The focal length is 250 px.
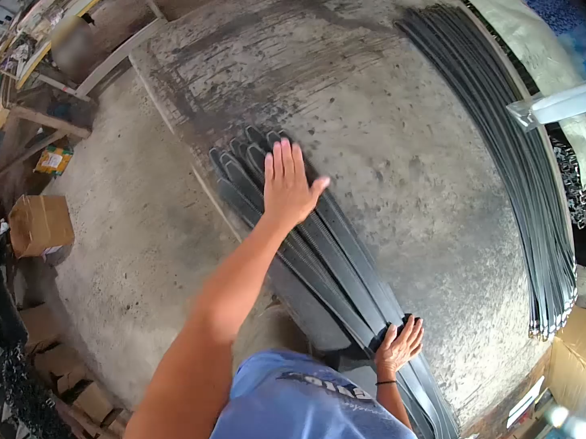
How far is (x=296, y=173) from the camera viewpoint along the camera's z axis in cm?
48.2

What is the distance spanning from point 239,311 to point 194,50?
0.612 metres

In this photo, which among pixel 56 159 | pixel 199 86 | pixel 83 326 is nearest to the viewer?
pixel 199 86

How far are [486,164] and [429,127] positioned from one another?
0.232m

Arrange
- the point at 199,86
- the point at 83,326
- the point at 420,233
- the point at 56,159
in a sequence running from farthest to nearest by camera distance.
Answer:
the point at 83,326, the point at 56,159, the point at 420,233, the point at 199,86

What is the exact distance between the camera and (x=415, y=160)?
53.9 centimetres

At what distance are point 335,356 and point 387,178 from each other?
447mm

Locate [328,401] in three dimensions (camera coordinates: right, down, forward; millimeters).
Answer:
(50, 219, 238)

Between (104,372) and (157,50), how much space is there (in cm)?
232.2

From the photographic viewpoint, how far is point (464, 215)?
55.3 cm

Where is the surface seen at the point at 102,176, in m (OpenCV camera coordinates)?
(-1.233, -0.307, 1.251)

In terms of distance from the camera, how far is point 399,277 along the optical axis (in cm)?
54.2

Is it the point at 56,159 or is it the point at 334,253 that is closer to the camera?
the point at 334,253

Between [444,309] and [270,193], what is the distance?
556 millimetres

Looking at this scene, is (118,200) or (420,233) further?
(118,200)

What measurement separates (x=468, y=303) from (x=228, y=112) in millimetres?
825

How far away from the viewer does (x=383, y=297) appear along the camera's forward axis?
0.527 metres

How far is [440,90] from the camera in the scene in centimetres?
53.0

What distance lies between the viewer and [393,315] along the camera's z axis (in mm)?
523

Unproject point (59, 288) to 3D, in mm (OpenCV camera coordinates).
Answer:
(-1871, 535, 1265)

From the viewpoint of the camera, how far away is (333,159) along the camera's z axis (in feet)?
1.725

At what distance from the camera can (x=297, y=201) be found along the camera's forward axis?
0.465m

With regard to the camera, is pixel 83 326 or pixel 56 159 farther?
pixel 83 326
